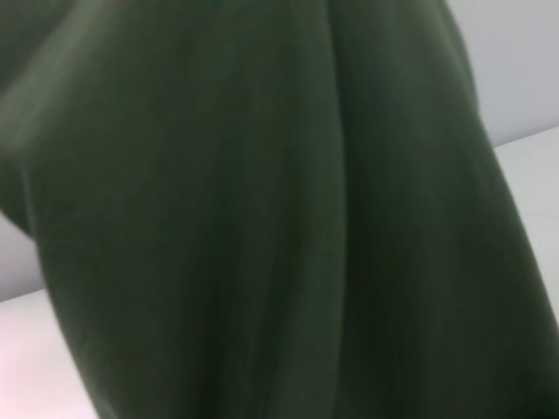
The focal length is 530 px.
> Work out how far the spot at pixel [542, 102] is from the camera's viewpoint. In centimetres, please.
about 95.4 cm
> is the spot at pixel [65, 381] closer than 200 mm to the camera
no
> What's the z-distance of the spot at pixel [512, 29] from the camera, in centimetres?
about 89.8 cm
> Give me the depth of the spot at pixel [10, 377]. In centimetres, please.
about 43.6 cm
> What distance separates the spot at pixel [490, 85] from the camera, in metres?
about 0.903 m
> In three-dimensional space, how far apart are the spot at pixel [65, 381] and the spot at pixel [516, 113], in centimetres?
about 83.5 cm
